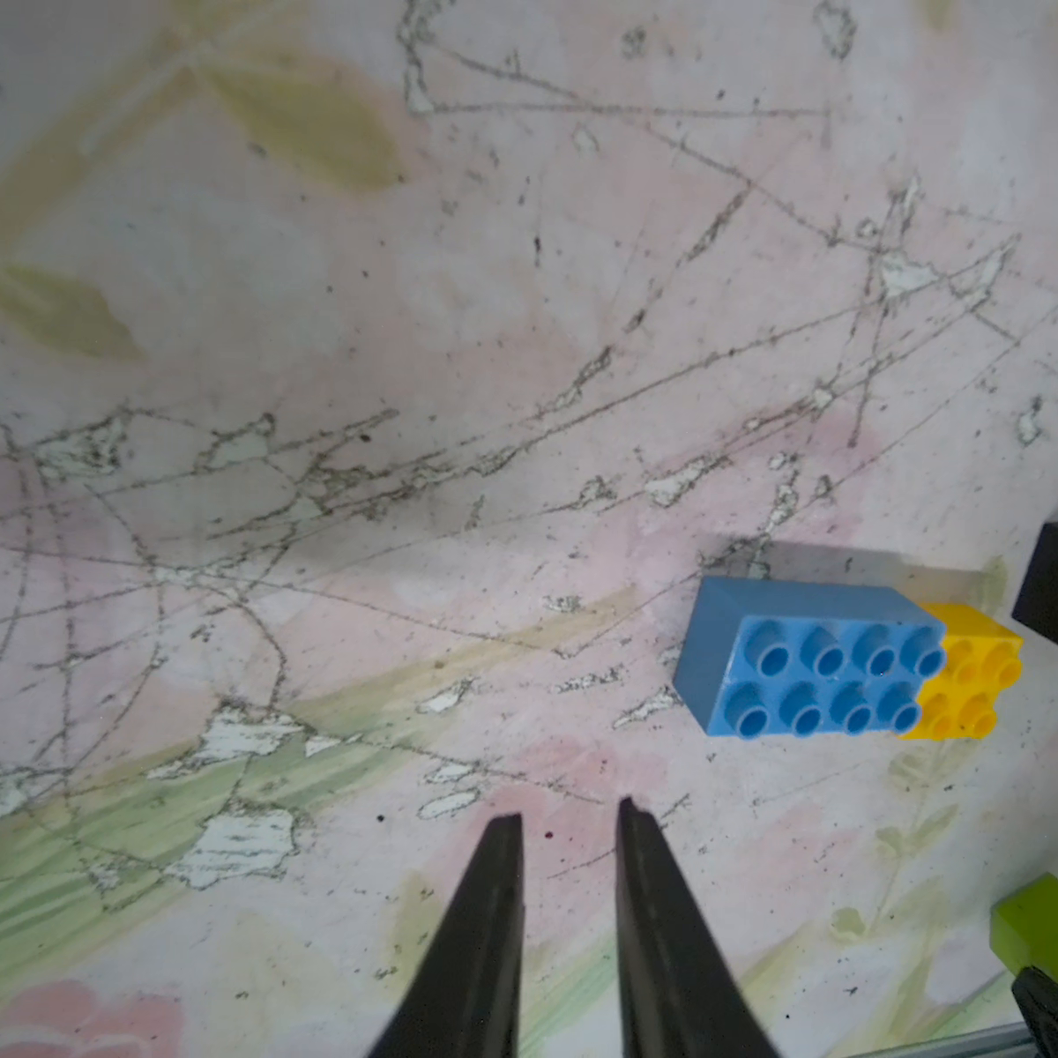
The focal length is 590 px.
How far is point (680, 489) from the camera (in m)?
0.138
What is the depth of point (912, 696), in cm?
15.3
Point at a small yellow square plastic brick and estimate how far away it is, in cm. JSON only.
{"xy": [957, 699], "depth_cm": 16.3}
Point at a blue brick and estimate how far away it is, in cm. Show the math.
Position in the image: (804, 659)
Endpoints: (681, 654), (940, 670)
Span in the image = √((940 - 681)² + (670 - 654)²) = 259 px
Actual span ≈ 6.6 cm
Distance = focal length · actual span / span in the image = 590 · 6.6 / 259 = 15.0 cm
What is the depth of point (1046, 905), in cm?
24.8
